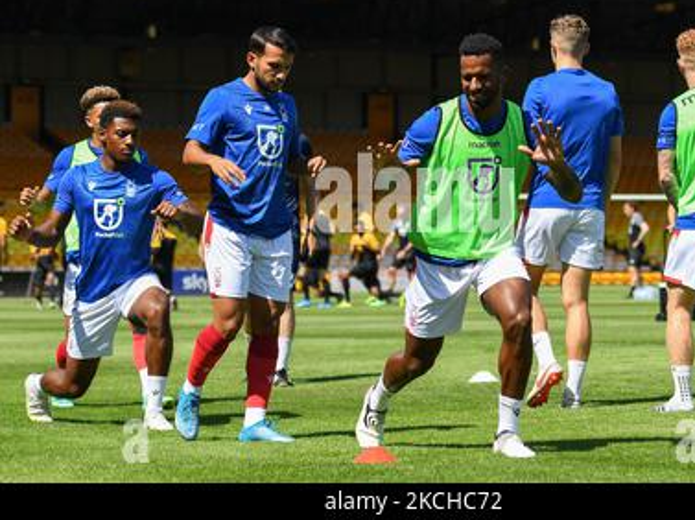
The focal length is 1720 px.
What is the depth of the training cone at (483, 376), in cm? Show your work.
Edges: (468, 380), (498, 378)
Real size ≈ 24.2 cm
Apparent size = √((498 - 468)² + (380 - 378)²) = 30 px
Depth = focal length · real size / apparent size = 1720 · 24.2 / 30 = 1387.5 cm
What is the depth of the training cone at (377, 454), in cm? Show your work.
Edges: (354, 459), (395, 457)
Real size ≈ 20.4 cm
Apparent size = √((395 - 354)² + (459 - 457)²) = 41 px
Depth = focal length · real size / apparent size = 1720 · 20.4 / 41 = 855.8 cm
